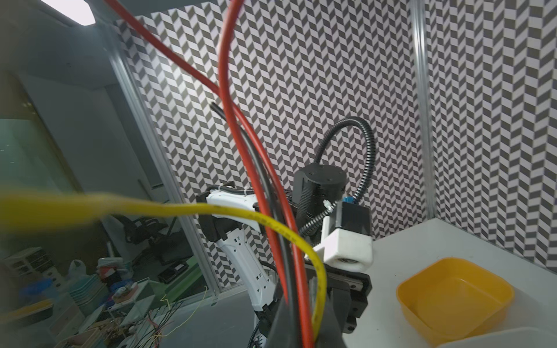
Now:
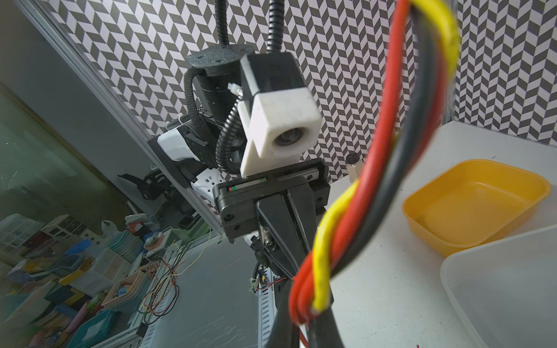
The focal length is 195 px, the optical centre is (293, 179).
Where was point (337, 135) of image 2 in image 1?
hidden
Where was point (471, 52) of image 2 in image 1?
[445, 169]
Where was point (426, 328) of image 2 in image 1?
out of view
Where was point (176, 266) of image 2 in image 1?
[162, 325]
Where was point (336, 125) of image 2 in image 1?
hidden
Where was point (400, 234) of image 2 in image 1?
[395, 319]
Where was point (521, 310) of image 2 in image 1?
out of view
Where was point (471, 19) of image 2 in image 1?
[442, 148]
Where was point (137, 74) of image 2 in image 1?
[190, 145]
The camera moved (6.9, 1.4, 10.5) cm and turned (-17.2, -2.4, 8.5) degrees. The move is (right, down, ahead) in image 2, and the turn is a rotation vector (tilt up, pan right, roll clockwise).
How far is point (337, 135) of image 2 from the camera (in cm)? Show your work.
In image 1: hidden, so can't triangulate
Estimated depth ≈ 74.2 cm
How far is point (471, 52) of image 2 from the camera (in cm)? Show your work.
In image 1: (445, 169)
Lens distortion: small, but non-square pixels can throw off triangulation
Estimated depth ≈ 61.8 cm
